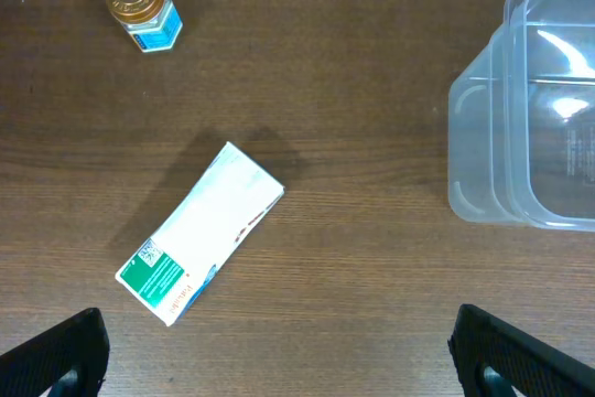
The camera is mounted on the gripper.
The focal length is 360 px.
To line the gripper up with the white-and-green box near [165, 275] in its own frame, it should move 2.9 inches to the left and 2.9 inches down.
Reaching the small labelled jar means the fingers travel 3.7 inches to the left, 3.0 inches up and 8.2 inches forward.
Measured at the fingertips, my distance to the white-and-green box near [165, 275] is 6.1 inches.
